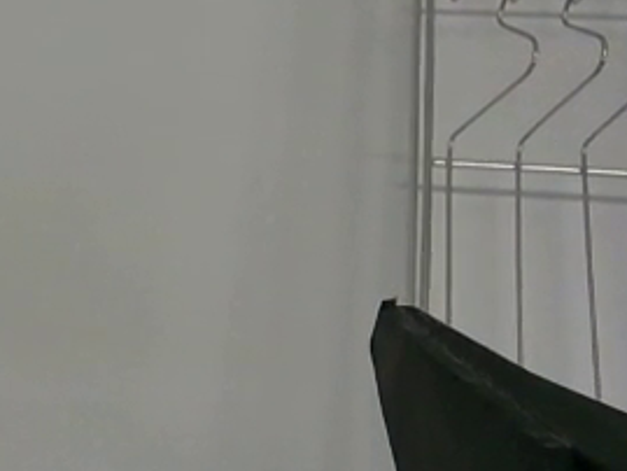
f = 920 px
the depth at the rack at pixel (611, 157), in centimetres? Answer: 47.0 centimeters
What's the camera depth reading for pixel (175, 152), in centimetres? Answer: 47.1 centimeters
